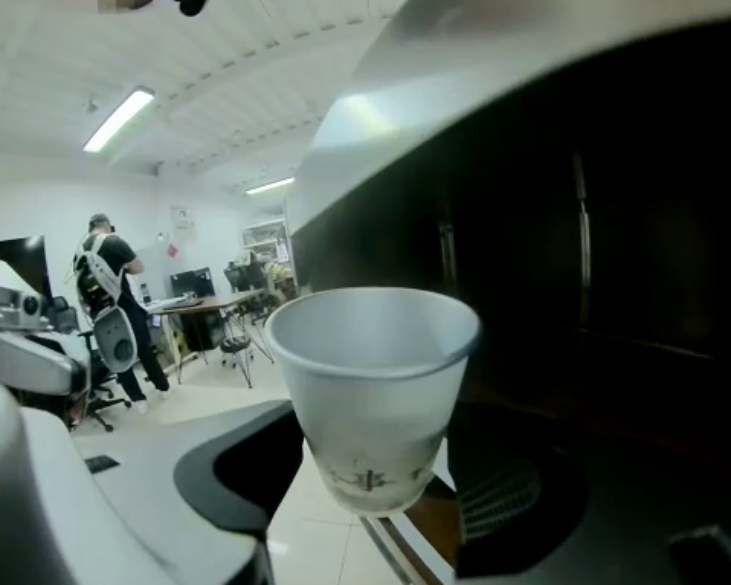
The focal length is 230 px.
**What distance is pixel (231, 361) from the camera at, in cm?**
212

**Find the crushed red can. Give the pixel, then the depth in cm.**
No crushed red can visible.

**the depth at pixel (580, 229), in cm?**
30

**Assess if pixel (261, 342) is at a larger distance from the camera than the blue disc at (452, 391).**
Can't see any blue disc.

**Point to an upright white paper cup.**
(373, 384)

